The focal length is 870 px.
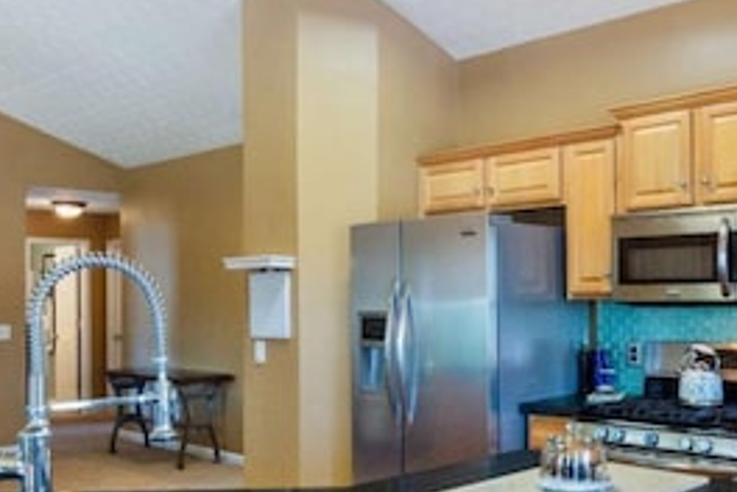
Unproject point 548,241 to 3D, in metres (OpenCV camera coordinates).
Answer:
(0.87, -0.02, 4.10)

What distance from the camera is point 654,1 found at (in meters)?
4.13

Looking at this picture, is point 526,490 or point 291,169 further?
point 291,169

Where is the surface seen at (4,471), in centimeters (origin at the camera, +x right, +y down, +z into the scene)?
(-61, 39, 155)

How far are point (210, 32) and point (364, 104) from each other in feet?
5.00

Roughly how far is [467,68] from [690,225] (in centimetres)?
203

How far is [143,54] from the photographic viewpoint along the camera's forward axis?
21.4 feet

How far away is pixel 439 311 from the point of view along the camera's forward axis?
13.2 ft

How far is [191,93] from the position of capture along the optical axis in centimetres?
696

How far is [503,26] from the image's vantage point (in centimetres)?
470

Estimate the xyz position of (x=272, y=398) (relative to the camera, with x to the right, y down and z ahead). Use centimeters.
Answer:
(-51, 85, 484)

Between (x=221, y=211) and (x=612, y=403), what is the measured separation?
4885 mm

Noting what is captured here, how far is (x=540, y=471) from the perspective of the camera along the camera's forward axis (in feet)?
6.08

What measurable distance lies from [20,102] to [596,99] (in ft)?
18.5

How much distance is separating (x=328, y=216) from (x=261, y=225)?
42 centimetres

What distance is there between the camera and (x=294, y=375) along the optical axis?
4.68 m

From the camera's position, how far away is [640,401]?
12.5 feet

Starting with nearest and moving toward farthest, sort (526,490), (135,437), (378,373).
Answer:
(526,490) < (378,373) < (135,437)

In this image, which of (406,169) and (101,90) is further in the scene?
(101,90)

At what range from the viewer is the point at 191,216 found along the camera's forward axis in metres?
8.29

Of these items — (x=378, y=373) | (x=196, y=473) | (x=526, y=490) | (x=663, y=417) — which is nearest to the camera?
(x=526, y=490)

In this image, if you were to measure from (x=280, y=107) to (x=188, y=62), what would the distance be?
72.3 inches
